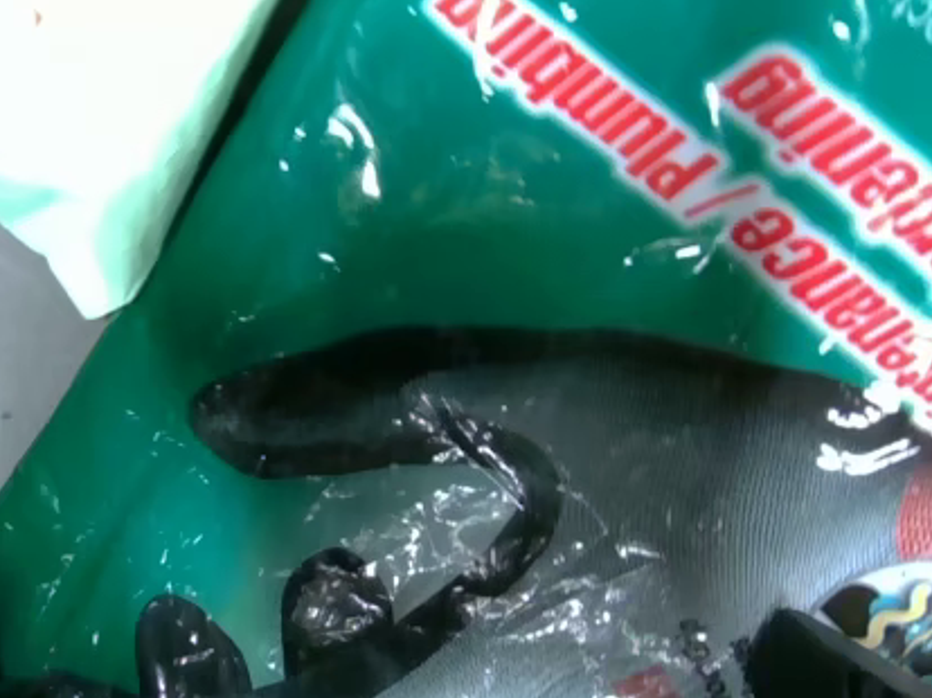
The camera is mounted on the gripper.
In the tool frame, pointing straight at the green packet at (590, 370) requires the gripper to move up.
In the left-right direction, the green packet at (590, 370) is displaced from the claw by 26 mm to the right.
